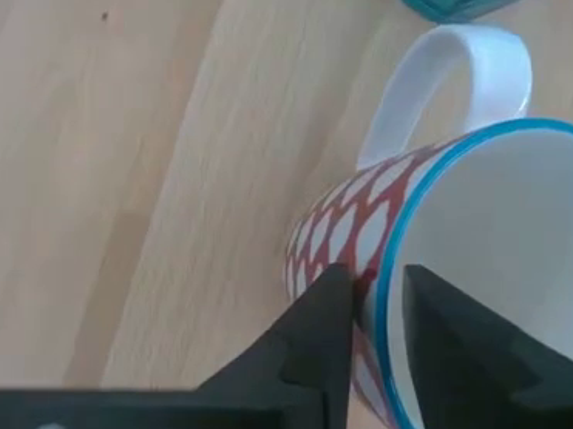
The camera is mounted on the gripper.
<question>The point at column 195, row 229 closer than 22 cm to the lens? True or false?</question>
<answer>false</answer>
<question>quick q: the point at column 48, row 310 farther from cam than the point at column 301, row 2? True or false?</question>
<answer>false</answer>
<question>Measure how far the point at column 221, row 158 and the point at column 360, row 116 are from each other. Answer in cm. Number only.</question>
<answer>10.9</answer>
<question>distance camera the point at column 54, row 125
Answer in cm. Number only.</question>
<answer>31.5</answer>
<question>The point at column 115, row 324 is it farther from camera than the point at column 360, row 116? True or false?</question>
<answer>false</answer>
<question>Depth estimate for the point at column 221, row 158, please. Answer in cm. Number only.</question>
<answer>34.3</answer>
